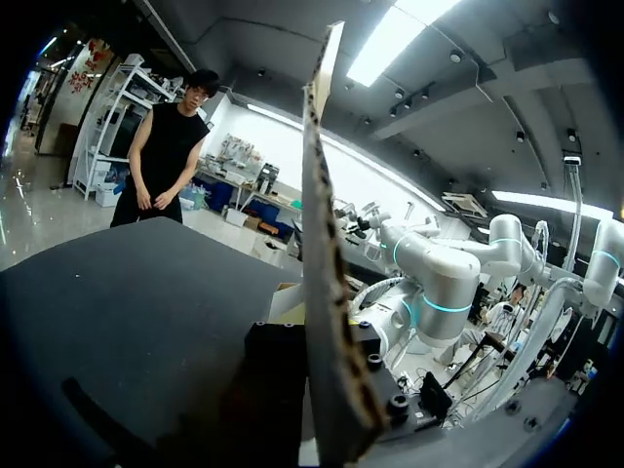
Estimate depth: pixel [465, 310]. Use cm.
The camera is 26.3 cm from pixel [465, 310].
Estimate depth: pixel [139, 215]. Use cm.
Pixel [139, 215] sits about 87.6 cm away.
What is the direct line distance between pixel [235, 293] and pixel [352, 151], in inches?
The distance is about 193.3 in.
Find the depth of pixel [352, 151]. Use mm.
Close to 4748 mm.
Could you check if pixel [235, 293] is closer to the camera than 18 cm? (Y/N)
N
